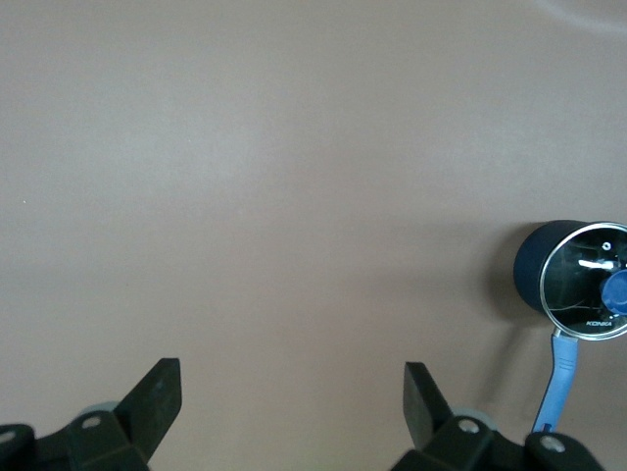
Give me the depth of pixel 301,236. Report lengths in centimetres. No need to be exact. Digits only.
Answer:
61
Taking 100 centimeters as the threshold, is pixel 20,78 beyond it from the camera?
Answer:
no
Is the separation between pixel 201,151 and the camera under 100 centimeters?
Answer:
yes
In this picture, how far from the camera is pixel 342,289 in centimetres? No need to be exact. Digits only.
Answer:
62
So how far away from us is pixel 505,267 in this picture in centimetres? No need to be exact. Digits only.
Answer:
62
